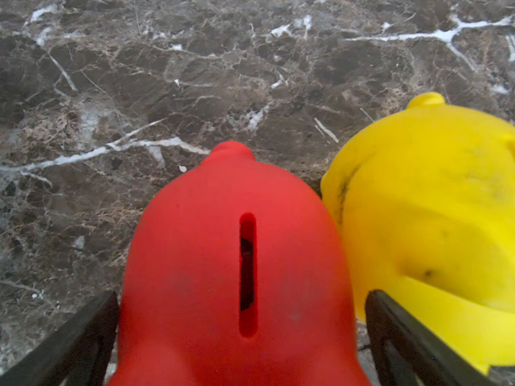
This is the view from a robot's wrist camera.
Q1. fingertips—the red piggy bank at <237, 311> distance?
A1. about 2.2 cm

